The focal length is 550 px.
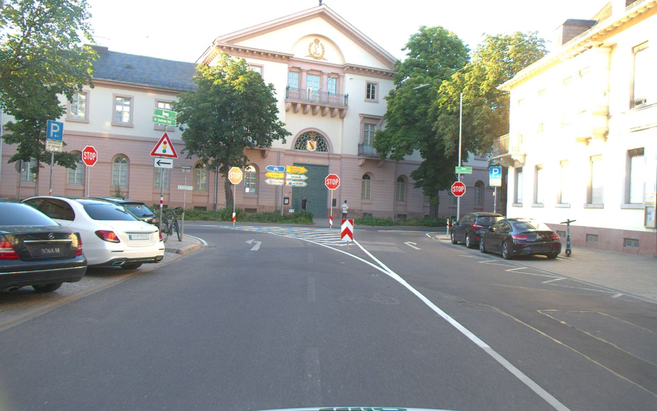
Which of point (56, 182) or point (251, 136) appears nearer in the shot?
point (56, 182)

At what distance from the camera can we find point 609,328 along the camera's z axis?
7.63 meters

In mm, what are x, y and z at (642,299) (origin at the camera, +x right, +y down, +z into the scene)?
(6013, 1802, 10769)

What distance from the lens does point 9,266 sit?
24.1 feet

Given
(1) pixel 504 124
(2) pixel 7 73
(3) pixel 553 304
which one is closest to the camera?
(3) pixel 553 304

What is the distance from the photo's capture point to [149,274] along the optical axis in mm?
11615

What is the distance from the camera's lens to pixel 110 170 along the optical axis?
41.8m

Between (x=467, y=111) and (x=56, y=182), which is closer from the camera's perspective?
(x=467, y=111)

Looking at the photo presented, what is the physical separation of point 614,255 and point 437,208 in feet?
92.1

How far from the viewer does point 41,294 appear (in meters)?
8.37

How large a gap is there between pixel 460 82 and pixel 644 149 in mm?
18916

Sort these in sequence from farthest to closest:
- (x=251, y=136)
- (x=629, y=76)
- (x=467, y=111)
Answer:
(x=251, y=136) > (x=467, y=111) > (x=629, y=76)

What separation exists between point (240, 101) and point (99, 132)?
1205 centimetres

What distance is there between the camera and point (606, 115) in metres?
21.7

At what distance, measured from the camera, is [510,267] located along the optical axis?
16.0m

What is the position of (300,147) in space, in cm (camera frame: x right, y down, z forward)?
(-339, -537, 5665)

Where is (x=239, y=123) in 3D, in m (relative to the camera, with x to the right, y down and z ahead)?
(-6.72, -5.34, 39.20)

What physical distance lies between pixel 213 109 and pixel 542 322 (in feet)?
112

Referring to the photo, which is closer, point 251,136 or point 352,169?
point 251,136

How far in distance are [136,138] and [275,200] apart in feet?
39.5

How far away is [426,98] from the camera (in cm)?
4228

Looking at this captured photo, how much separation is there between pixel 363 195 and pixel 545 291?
39824 mm

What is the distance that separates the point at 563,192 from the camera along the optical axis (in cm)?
2572
